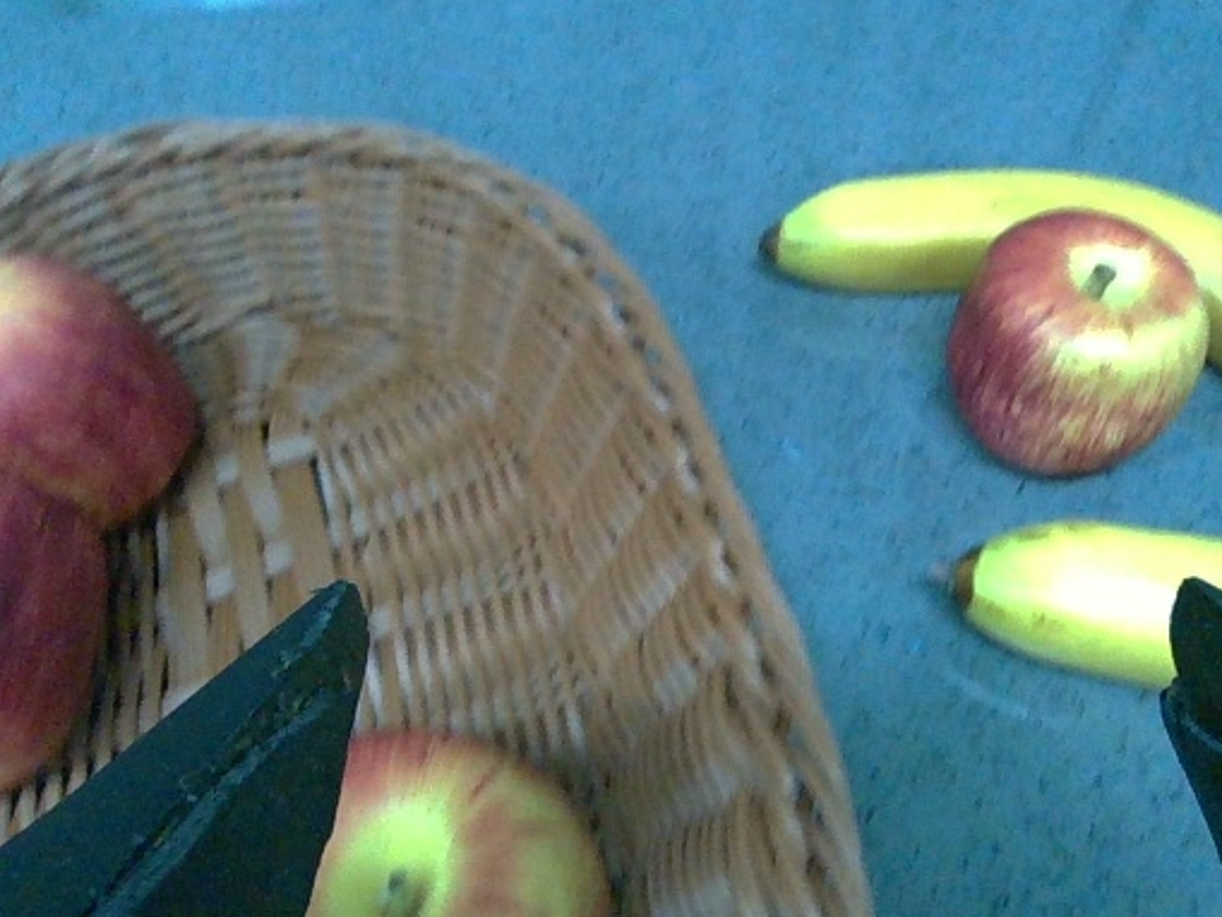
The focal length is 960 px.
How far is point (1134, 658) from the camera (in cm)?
23.1
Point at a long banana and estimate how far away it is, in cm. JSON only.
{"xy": [1076, 596], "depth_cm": 23.1}
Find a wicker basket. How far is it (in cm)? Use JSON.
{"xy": [457, 423], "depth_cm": 28.1}
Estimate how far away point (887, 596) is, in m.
0.26
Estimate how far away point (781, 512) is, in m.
0.28
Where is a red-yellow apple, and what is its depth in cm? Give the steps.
Location: (1076, 351)
Edges: (1015, 466), (1136, 225)
Size in pixels = √((1136 − 1015)² + (466 − 225)²) = 270 px
Actual size ≈ 7.5 cm
Depth = focal length × actual size ÷ size in pixels = 960 × 7.5 ÷ 270 = 26.7 cm
